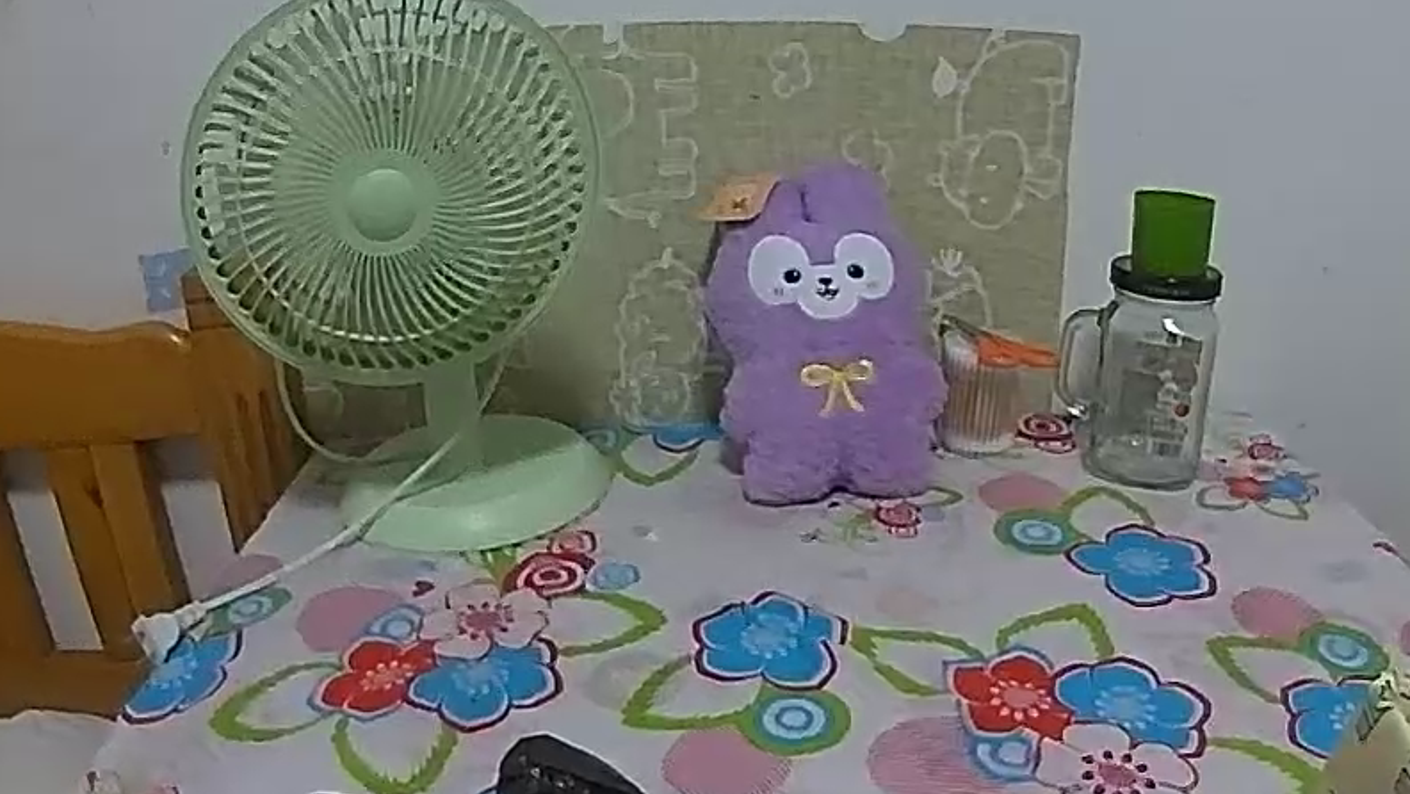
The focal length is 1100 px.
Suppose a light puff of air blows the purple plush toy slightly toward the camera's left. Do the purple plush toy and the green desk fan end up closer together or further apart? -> Closer together
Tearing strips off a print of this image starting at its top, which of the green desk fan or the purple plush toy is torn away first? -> The green desk fan
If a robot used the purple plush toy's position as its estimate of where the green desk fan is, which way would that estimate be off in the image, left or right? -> Right
